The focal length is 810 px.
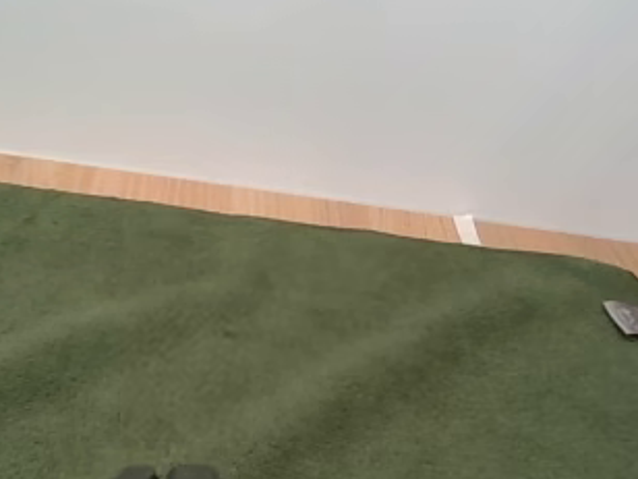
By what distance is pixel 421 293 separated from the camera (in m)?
0.421

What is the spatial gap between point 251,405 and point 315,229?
6.05 inches

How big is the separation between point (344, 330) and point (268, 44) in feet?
0.549

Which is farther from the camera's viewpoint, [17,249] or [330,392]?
[17,249]

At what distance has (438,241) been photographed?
47.0cm

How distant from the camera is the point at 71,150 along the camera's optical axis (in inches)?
18.53

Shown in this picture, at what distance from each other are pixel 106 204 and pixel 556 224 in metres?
0.276

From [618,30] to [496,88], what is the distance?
6.9 centimetres

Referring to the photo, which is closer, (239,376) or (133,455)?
(133,455)

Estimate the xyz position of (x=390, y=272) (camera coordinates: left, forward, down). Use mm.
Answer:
(-37, 432, 18)

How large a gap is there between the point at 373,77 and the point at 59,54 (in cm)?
17.5

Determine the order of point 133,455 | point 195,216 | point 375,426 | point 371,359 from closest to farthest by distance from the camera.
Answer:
point 133,455
point 375,426
point 371,359
point 195,216

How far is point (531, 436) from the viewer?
0.342 m

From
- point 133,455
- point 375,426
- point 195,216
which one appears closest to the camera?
point 133,455

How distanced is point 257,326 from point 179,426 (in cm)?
7.6

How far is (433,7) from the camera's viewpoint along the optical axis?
439mm

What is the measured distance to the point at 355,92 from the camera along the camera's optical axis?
462 millimetres

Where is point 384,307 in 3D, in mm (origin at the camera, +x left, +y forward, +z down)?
(-32, 404, 35)

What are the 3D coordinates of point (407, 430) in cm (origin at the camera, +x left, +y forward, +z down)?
(-3.6, 32.9, 7.9)

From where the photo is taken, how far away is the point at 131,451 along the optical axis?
0.289 metres

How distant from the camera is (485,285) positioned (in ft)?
1.436

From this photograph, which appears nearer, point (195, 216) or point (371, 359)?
point (371, 359)

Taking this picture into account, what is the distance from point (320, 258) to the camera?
0.431m
